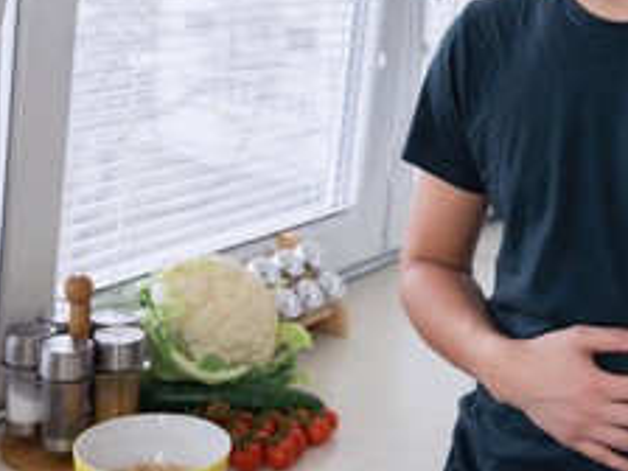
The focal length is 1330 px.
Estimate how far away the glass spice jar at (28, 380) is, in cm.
148.9
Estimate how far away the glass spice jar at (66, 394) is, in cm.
147.3
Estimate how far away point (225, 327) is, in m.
1.624
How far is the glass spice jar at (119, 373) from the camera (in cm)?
151.3
